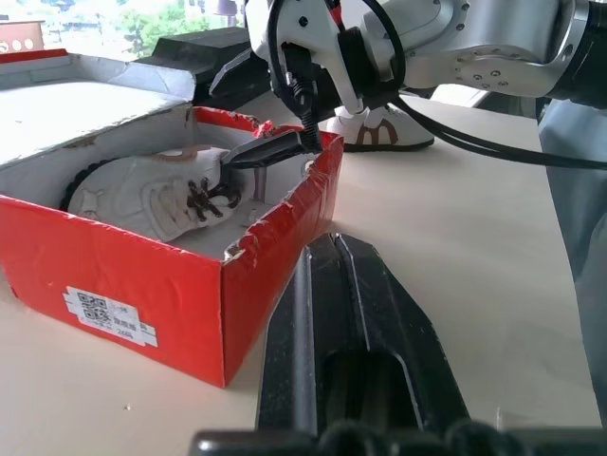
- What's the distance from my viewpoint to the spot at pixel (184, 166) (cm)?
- approx. 22.4 centimetres
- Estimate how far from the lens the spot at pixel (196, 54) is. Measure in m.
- approx. 0.532 metres
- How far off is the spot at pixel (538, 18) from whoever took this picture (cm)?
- approx. 20.4 centimetres
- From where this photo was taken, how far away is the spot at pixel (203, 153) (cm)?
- approx. 23.8 centimetres
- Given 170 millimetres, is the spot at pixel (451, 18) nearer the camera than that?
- no
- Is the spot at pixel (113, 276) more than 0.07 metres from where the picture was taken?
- yes
